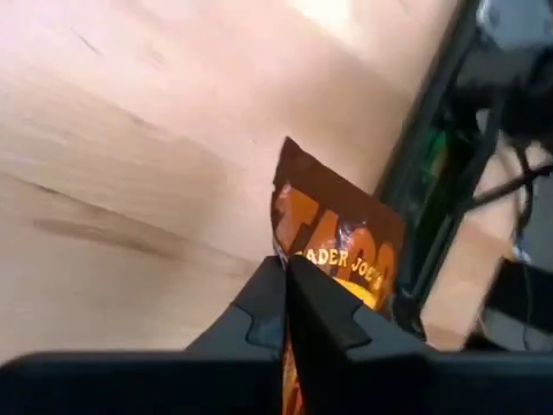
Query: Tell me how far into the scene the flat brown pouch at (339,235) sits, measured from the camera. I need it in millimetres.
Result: roughly 128 mm
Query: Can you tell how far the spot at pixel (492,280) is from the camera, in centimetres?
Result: roughly 34.2 cm
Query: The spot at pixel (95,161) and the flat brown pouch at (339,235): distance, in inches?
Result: roughly 4.7 in
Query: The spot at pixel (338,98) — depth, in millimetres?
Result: roughly 231 mm
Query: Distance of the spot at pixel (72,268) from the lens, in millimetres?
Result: roughly 174 mm
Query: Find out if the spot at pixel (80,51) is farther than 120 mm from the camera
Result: yep
